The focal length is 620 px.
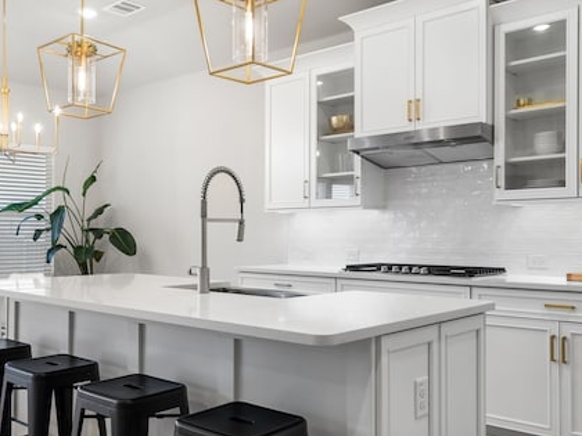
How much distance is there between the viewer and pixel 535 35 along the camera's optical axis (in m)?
3.82

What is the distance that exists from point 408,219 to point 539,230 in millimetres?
928

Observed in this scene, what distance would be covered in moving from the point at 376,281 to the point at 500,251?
2.85 feet

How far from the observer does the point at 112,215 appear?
22.9ft

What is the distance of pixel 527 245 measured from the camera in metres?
4.14

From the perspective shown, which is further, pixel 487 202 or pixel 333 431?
pixel 487 202

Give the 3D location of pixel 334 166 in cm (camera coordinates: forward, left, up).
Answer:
(473, -32, 38)

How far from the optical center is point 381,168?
4.76 metres

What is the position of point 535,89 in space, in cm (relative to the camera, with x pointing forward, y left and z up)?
(395, -147, 78)

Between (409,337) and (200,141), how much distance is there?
172 inches

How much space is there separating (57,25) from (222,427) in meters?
4.38

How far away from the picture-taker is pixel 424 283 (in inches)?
151

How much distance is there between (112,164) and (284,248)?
270cm

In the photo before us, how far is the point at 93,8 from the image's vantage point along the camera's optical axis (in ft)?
15.7

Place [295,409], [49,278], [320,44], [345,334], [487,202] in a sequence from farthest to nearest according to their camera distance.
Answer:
[320,44] → [487,202] → [49,278] → [295,409] → [345,334]

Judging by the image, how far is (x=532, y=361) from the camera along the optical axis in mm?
3463

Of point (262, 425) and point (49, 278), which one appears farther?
point (49, 278)

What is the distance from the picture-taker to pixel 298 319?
6.36 ft

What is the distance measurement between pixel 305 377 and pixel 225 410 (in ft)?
0.96

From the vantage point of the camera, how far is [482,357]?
96.5 inches

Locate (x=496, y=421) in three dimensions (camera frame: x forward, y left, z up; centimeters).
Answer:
(358, -115, -115)

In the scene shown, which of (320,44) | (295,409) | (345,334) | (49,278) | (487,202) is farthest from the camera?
(320,44)
